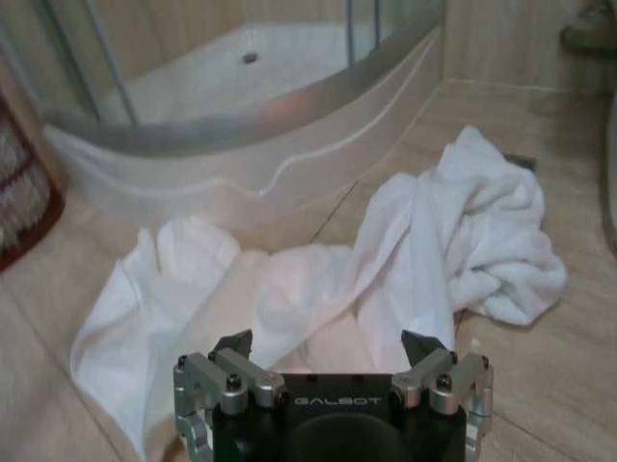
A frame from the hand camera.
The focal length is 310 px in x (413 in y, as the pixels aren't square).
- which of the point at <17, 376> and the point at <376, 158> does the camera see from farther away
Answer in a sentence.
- The farther one is the point at <376, 158>.
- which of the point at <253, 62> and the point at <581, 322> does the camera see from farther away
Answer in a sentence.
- The farther one is the point at <253, 62>.
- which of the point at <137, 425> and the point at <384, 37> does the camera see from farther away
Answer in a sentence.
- The farther one is the point at <384, 37>.
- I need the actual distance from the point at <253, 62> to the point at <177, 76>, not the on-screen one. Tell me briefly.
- About 282 millimeters, straight-line.
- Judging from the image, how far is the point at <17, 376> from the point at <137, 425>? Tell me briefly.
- ~310 millimeters
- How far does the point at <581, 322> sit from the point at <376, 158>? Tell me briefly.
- About 476 millimeters, straight-line.
